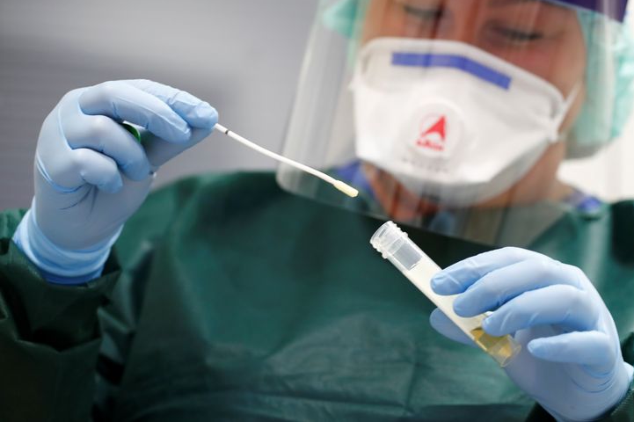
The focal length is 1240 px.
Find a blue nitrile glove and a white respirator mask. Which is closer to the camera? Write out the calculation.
Blue nitrile glove: at (101, 170), depth ~ 66.1 cm
White respirator mask: at (452, 117), depth ~ 75.7 cm
Comparison: 66.1 < 75.7
Answer: blue nitrile glove
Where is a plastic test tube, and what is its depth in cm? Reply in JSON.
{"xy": [422, 279], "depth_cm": 63.9}
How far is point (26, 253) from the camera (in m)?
0.713
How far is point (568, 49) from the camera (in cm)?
78.4
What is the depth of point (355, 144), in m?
0.799
